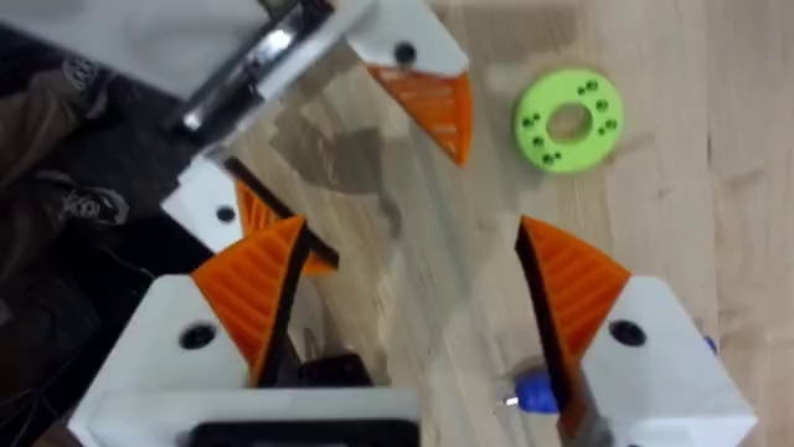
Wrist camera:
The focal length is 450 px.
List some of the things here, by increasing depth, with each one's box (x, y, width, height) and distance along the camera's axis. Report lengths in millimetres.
1. black plastic part: [257, 224, 53, 163]; 92 mm
2. black plastic part: [515, 226, 56, 185]; 130 mm
3. black plastic part: [225, 156, 115, 113]; 250 mm
4. green plastic ring: [514, 68, 109, 105]; 371 mm
5. blue screwdriver: [502, 336, 215, 79]; 475 mm
6. black plastic part: [298, 353, 75, 34]; 486 mm

